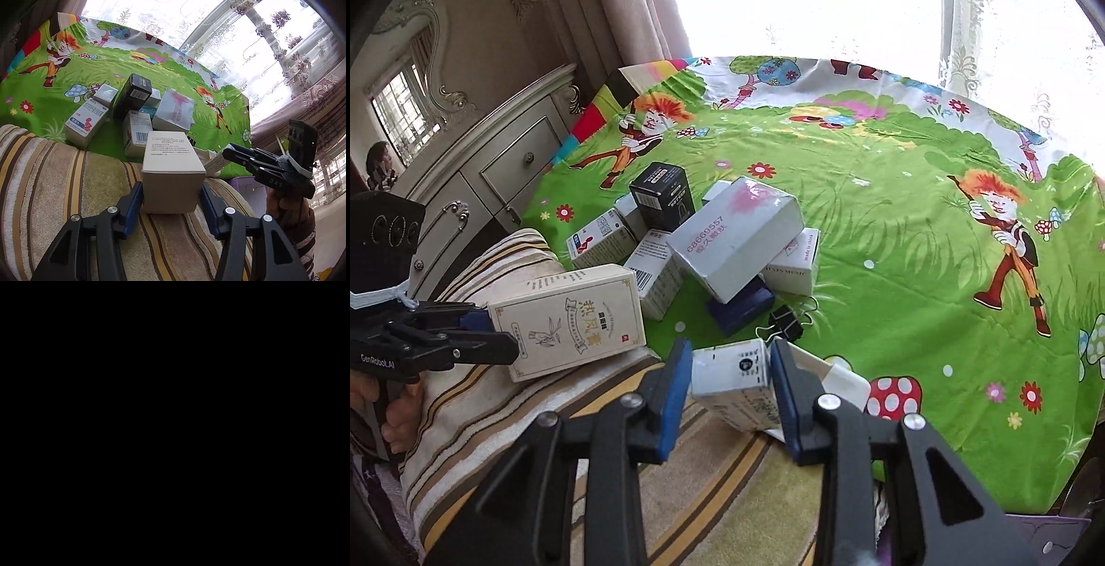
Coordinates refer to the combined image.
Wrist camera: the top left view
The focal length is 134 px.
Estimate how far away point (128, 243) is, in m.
0.080
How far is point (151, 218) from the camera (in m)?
0.114
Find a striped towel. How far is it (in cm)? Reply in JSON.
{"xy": [65, 184], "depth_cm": 9.0}
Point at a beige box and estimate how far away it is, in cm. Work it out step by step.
Position in the image: (172, 168)
Opposite edges: (142, 172), (205, 172)
Size in pixels = 205 − 142 = 63 px
Actual size ≈ 4.9 cm
Depth = focal length × actual size / size in pixels = 134 × 4.9 / 63 = 10.4 cm
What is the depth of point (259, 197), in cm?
50.8
